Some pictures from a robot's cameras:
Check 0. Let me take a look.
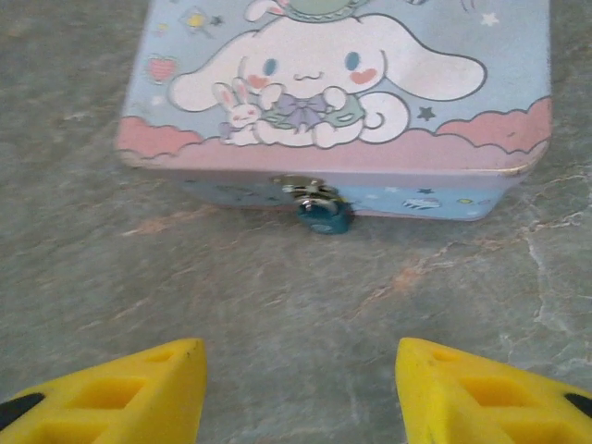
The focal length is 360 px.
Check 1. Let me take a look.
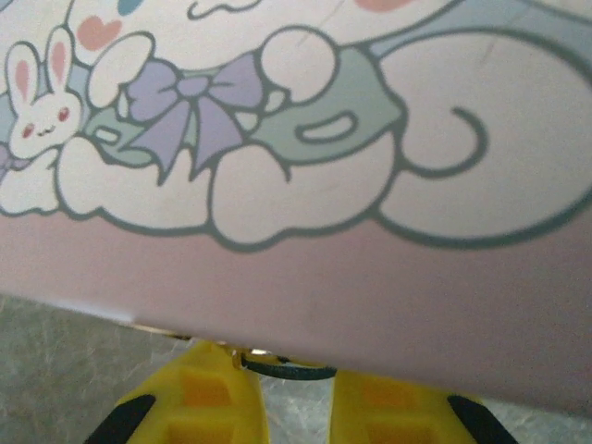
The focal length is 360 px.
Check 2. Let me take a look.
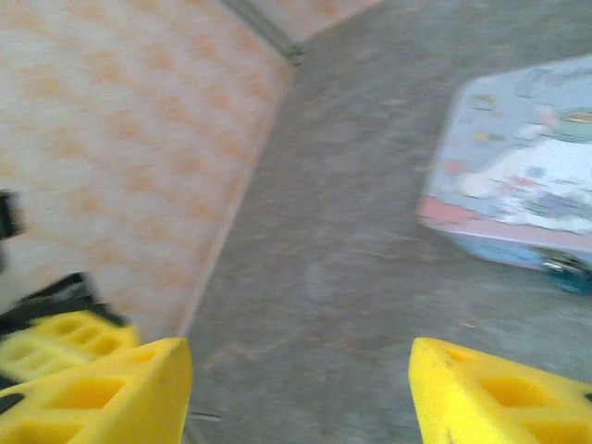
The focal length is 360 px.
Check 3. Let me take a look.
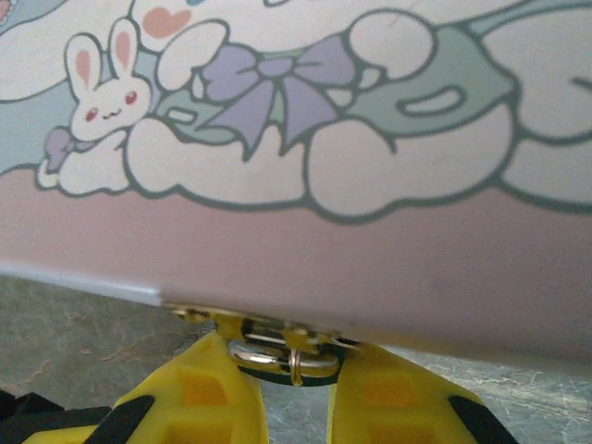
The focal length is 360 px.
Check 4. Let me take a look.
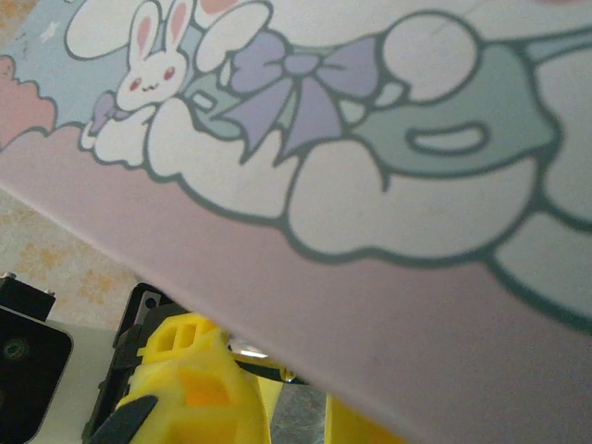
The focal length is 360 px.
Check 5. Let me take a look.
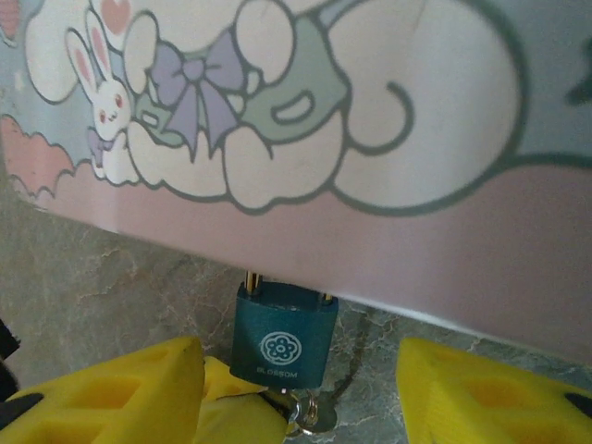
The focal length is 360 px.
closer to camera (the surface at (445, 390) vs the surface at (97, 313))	the surface at (445, 390)
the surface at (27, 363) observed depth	37 cm
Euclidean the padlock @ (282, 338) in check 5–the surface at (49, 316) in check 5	32 cm
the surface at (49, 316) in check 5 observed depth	31 cm
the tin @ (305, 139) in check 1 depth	6 cm
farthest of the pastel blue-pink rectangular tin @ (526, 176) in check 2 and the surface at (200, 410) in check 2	the surface at (200, 410) in check 2
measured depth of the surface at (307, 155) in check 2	56 cm
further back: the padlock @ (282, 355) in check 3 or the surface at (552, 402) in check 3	the surface at (552, 402) in check 3
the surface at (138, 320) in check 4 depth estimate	19 cm
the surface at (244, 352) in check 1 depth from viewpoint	8 cm
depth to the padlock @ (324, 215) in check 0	18 cm
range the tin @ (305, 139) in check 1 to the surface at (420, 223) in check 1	2 cm
